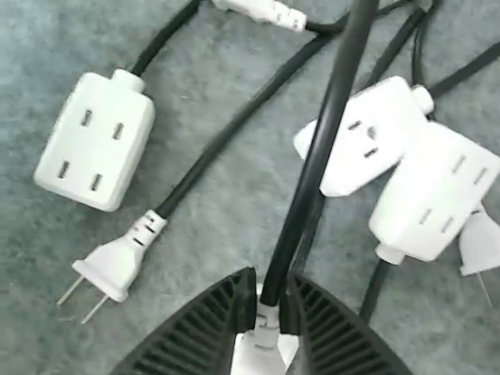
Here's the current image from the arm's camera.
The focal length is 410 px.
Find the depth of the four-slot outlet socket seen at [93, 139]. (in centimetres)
16.0 centimetres.
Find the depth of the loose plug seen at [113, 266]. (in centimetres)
16.8 centimetres.
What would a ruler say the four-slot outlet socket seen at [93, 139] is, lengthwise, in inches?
2.2 inches.
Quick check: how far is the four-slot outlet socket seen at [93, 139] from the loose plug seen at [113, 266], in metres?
0.051 metres.
